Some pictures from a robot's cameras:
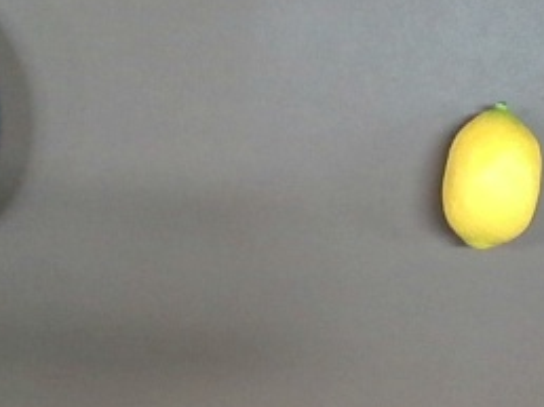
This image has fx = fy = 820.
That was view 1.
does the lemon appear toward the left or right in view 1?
right
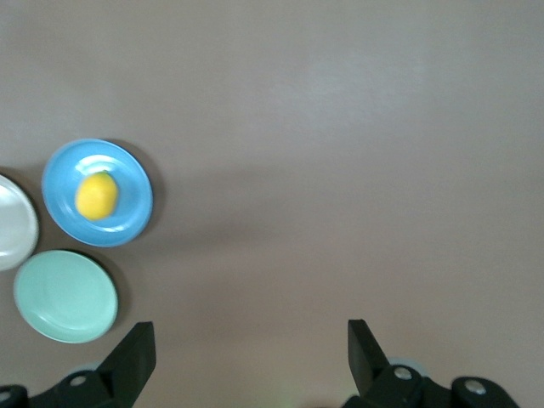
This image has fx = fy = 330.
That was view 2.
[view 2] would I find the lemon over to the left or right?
left
